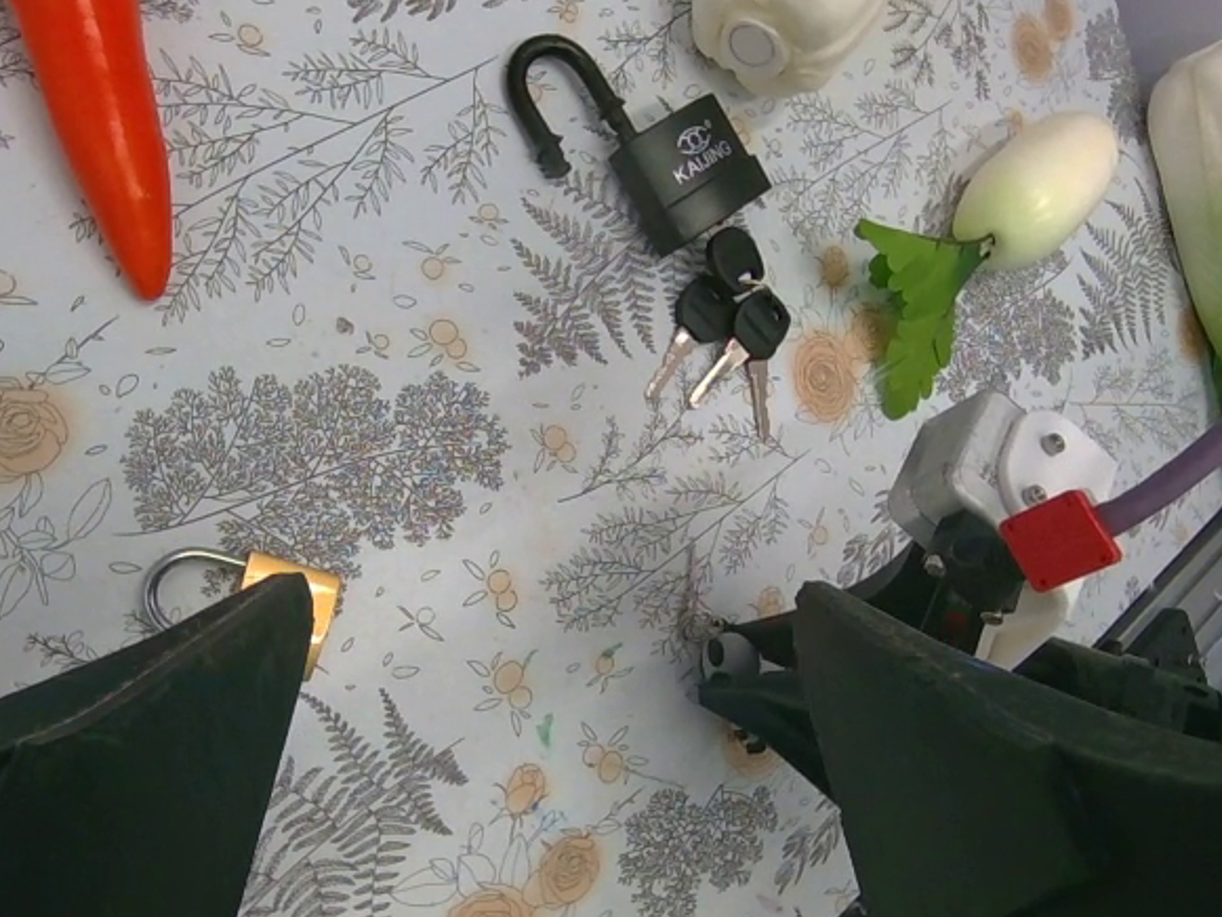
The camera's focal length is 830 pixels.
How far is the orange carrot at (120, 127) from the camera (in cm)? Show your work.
True span ≈ 2.8 cm
Endpoints: (64, 148), (157, 114)
Span in the image = √((157 - 64)² + (148 - 114)²) = 99 px
Distance = focal length · true span / span in the image = 830 · 2.8 / 99 = 23.5 cm
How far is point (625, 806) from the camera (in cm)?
33.9
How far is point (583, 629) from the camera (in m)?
0.33
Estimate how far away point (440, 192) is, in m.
0.31
